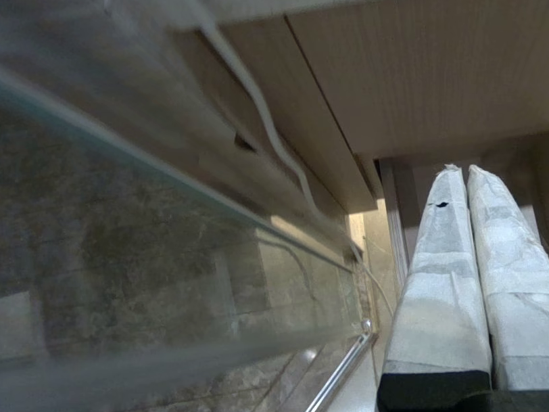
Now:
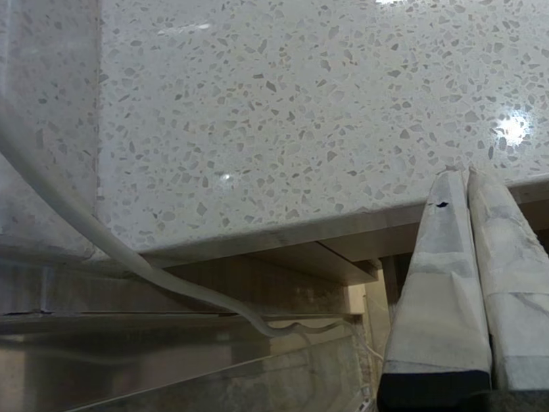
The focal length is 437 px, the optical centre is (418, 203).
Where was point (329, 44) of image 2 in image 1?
out of view
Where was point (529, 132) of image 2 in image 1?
out of view
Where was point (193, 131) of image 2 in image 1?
out of view
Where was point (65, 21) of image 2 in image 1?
out of view
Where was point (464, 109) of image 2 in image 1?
out of view
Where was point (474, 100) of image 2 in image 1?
out of view
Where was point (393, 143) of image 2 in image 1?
out of view
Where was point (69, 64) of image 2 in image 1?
out of view
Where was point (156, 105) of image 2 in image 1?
out of view
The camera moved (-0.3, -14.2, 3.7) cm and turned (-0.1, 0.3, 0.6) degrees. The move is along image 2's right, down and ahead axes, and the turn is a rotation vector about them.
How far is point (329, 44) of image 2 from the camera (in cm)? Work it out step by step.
Match in image 1: out of view, so can't triangulate
Estimated depth ≈ 18.2 cm
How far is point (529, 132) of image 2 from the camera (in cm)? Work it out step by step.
Match in image 1: out of view, so can't triangulate
Estimated depth ≈ 17.0 cm
